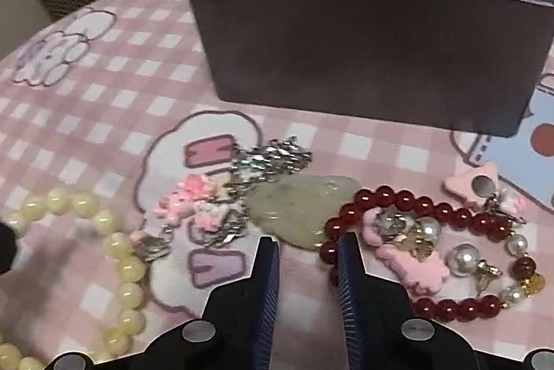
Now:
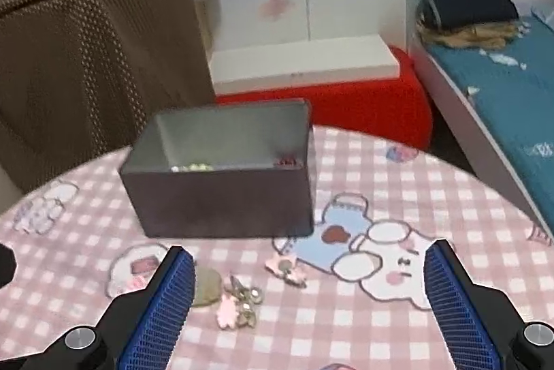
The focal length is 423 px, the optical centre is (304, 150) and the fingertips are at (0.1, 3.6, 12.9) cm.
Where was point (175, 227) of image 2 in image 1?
[273, 85]
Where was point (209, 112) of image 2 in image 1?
out of view
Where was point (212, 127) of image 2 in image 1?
out of view
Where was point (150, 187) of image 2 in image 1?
[239, 5]
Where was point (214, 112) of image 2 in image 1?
out of view
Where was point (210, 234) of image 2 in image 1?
[338, 104]
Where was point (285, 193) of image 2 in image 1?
[495, 43]
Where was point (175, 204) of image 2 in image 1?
[281, 39]
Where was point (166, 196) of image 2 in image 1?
[266, 24]
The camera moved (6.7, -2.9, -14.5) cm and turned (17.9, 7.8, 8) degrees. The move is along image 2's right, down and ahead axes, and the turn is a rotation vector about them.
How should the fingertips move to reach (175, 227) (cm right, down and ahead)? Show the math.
In image 1: (273, 85)
Lens distortion: too large to triangulate
Depth by eye ≈ 32.5 cm
Right of the camera ≈ -10.4 cm
Down from the camera ≈ 6.2 cm
Offset = (right, down, depth) - fingertips = (-10.4, 6.2, 32.5) - (0.1, 3.6, 12.9) = (-10.5, 2.6, 19.6) cm
Between the fingers? no
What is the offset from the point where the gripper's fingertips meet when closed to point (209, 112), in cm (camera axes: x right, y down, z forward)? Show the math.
In image 1: out of view, so can't triangulate
Depth by eye ≈ 36.9 cm
Right of the camera ≈ -8.5 cm
Down from the camera ≈ -3.4 cm
Offset = (right, down, depth) - fingertips = (-8.5, -3.4, 36.9) - (0.1, 3.6, 12.9) = (-8.6, -7.0, 24.0) cm
Between the fingers? no
